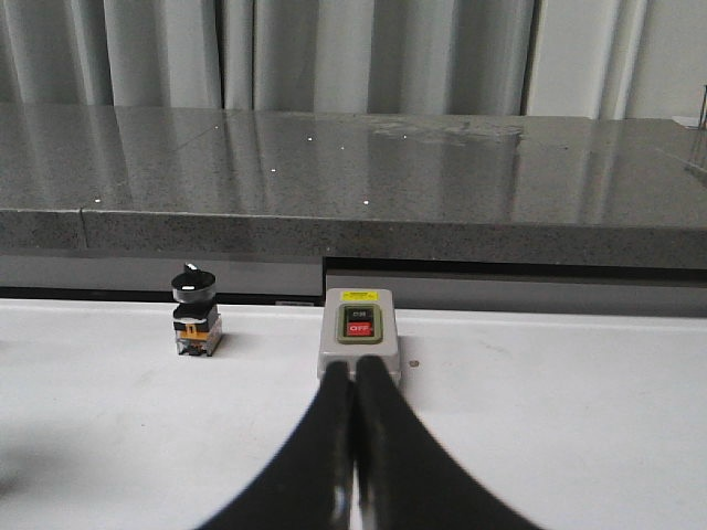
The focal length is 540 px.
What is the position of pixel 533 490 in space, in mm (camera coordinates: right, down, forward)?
(112, 146, 335)

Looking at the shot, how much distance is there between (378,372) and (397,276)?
1.407 ft

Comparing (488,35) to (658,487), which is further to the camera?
(488,35)

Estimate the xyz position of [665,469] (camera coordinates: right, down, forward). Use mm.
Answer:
(202, 139, 351)

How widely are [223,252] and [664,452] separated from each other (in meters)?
0.385

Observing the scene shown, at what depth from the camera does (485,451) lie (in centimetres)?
36.5

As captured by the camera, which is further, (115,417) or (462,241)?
(462,241)

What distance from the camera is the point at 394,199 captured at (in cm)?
55.5

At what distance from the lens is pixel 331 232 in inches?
19.70

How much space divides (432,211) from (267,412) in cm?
24.3

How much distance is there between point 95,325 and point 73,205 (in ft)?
0.378

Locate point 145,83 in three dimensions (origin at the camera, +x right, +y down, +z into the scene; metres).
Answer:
(-0.412, -0.340, 1.103)

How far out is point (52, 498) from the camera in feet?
1.064

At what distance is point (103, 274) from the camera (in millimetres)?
543

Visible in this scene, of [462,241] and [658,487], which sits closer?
[658,487]

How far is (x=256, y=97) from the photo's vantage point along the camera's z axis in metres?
1.083

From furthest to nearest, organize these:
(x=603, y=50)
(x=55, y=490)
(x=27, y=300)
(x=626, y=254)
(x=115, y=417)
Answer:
(x=603, y=50) → (x=27, y=300) → (x=626, y=254) → (x=115, y=417) → (x=55, y=490)

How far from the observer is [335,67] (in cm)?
110.0

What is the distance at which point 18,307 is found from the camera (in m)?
0.529

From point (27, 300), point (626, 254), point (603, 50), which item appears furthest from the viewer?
point (603, 50)

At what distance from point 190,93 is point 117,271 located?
0.645 m

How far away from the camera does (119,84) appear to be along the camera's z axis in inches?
42.70

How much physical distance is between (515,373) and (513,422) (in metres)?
0.061
